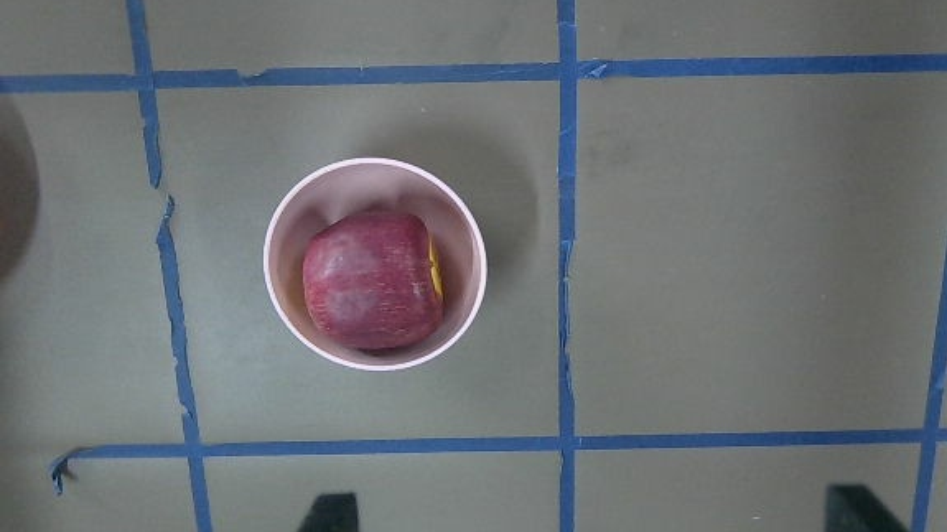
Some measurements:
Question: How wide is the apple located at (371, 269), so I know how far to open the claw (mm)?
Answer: ~69 millimetres

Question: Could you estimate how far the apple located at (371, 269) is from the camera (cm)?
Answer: ~39.3 centimetres

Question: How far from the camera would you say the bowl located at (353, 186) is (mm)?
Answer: ~446 millimetres

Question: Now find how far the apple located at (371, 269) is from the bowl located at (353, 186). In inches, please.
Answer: ~2.9 inches

